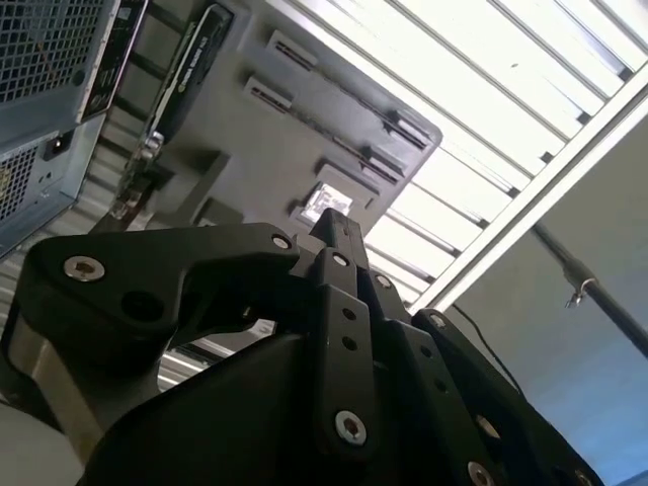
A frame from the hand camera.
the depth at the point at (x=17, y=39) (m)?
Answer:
0.180 m
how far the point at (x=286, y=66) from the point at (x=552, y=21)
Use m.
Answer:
0.202 m
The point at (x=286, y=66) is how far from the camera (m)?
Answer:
0.303 m
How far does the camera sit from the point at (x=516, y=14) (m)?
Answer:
0.293 m
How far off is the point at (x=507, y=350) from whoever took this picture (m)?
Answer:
1.528 m
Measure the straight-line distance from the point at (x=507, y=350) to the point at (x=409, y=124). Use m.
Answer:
1.455 m
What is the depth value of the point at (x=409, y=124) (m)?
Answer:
0.325 m
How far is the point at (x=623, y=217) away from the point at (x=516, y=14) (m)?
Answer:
0.680 m
